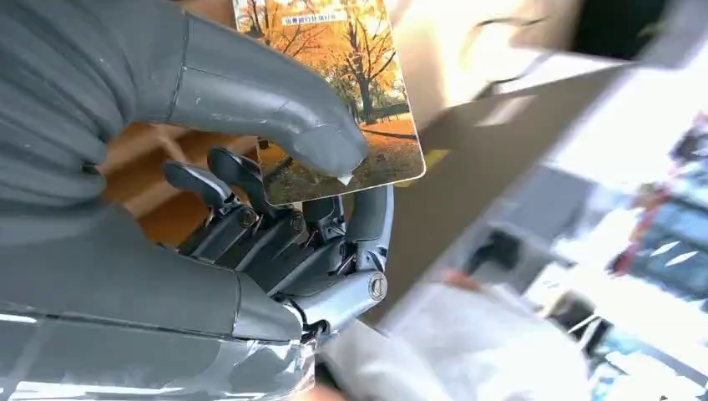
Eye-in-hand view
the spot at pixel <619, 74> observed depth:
35.6 centimeters
